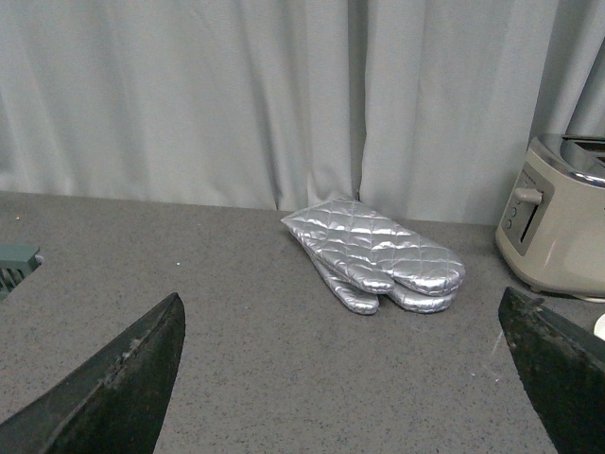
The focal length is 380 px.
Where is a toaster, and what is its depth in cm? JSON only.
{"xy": [551, 227], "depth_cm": 48.0}
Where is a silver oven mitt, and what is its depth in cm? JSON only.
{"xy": [366, 250], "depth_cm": 55.6}
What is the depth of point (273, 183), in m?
0.698
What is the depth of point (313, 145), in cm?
62.6
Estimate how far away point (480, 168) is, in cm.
62.5
